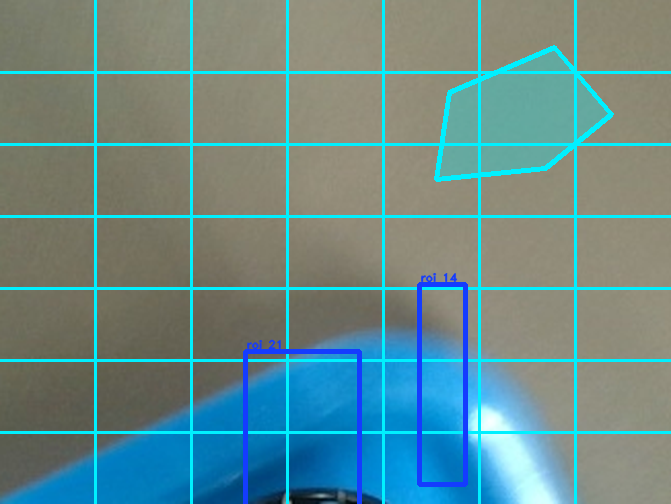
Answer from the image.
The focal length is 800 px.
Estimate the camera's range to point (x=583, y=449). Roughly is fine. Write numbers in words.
eight inches

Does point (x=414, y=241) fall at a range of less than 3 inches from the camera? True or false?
false

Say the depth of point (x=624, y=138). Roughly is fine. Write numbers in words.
eight inches

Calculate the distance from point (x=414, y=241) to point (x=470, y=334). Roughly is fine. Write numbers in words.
one inch

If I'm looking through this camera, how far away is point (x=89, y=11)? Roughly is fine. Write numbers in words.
seven inches

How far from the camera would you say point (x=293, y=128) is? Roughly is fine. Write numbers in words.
eight inches

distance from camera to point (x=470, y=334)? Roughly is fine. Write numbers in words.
eight inches

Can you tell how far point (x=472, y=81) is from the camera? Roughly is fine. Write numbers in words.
eight inches

